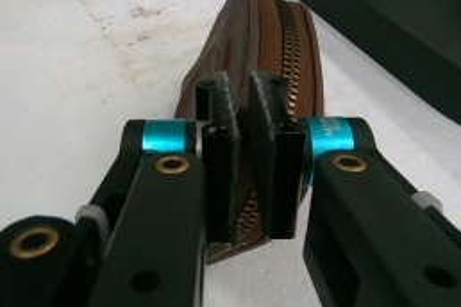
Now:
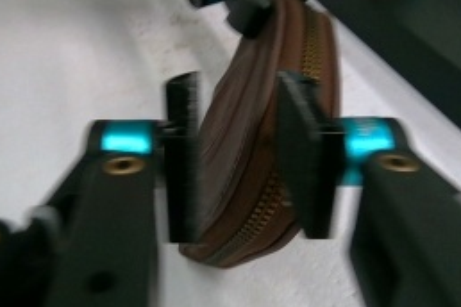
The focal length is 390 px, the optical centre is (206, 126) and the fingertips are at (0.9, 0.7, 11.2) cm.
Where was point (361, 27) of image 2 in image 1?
[320, 5]
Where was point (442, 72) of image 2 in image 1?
[399, 43]
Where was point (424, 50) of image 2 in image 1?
[380, 23]
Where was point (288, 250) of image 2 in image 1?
[262, 249]
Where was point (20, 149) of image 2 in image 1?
out of view
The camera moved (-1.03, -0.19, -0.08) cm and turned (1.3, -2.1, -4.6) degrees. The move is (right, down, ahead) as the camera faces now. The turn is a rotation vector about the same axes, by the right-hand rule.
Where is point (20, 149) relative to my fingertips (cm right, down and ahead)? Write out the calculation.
In image 1: out of view, so can't triangulate
Estimated depth: about 20.1 cm
Right of the camera = (x - centre x) * depth / focal length = (20 - 206) * 20.1 / 390 = -9.6 cm
Down from the camera = (y - centre y) * depth / focal length = (149 - 126) * 20.1 / 390 = 1.2 cm
Offset = (right, down, depth) - fingertips = (-9.6, 1.2, 20.1) - (0.9, 0.7, 11.2) = (-10.5, 0.5, 8.9) cm
Between the fingers? no
